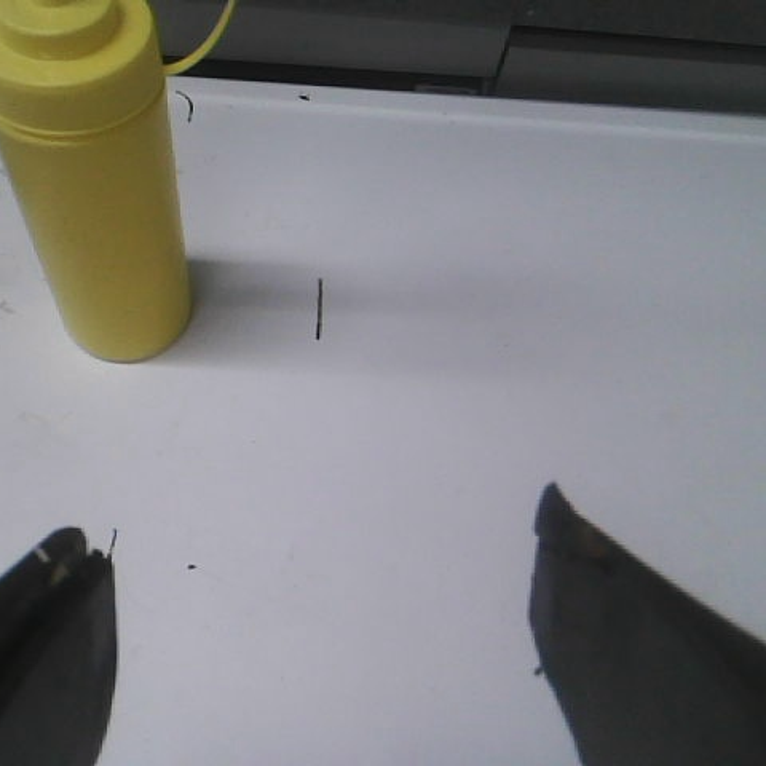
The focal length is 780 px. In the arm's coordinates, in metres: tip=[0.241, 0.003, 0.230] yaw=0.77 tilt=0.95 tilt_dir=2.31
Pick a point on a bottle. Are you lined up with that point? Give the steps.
Bottle: pixel (67, 71)
Going straight down, the gripper lands: below the picture
Gap right in the picture ≈ -0.072 m
Gap up in the picture ≈ 0.170 m
Picture right, in the arm's axes = (cos(yaw), sin(yaw)) = (cos(0.77), sin(0.77)) = (0.718, 0.696)
Picture up, in the arm's axes = (-sin(yaw), cos(yaw)) = (-0.696, 0.718)
Move = gap right * picture right + gap up * picture up = -0.072 * (0.718, 0.696) + 0.170 * (-0.696, 0.718) = (-0.170, 0.072) m
Target = tip + move = (0.241, 0.003) + (-0.170, 0.072) = (0.071, 0.075) m
Length of the move = sqrt((-0.170)^2 + 0.072^2) = 0.185 m
Lined up (within 0.02 m)? 0.185 >= 0.02, so no
